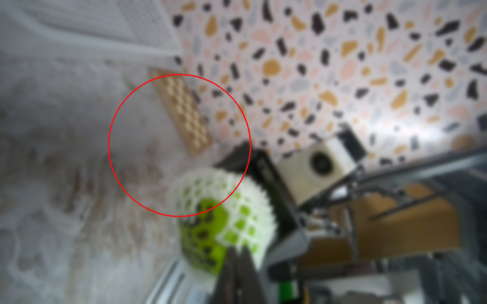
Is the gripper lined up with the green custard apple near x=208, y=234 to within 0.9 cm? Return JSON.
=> {"value": false}
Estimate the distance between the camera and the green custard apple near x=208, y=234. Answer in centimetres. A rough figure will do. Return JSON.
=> {"value_cm": 10}
